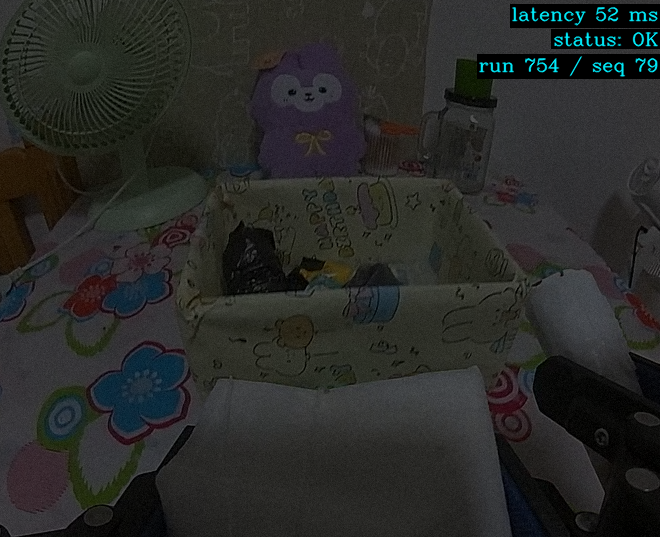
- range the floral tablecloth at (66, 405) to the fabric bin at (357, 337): 22.4 cm
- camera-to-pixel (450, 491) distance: 7.8 cm
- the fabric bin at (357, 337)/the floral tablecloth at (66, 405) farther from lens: The floral tablecloth
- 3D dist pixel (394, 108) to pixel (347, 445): 61.0 cm
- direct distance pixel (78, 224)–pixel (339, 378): 45.0 cm
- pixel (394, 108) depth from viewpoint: 61.8 cm
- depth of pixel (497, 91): 61.2 cm
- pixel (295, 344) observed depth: 21.7 cm
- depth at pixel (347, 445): 9.2 cm
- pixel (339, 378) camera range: 23.7 cm
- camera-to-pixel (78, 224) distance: 49.2 cm
